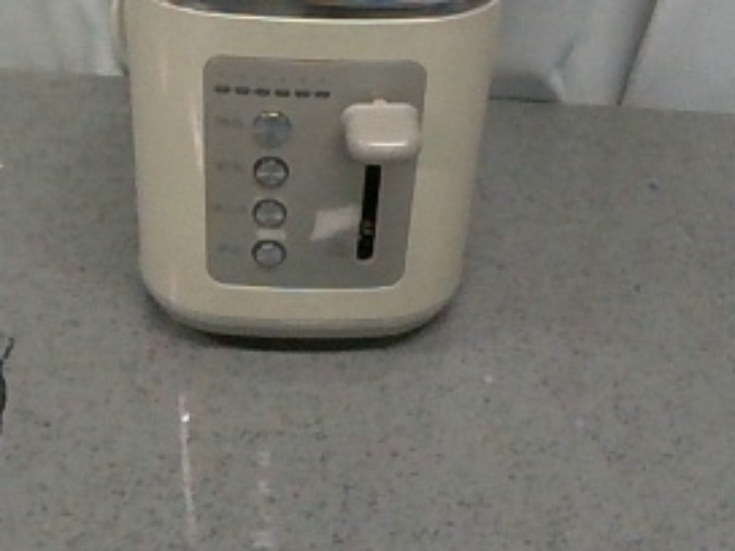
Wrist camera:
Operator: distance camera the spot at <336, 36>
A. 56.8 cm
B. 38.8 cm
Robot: B
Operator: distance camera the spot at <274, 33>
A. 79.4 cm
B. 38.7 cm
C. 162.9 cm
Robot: B
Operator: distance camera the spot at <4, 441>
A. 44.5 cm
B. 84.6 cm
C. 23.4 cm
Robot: A
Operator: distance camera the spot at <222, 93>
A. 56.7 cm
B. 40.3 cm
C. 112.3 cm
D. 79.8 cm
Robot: B
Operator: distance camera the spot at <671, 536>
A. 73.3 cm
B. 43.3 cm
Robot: B
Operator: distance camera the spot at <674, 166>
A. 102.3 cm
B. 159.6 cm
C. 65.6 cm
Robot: C
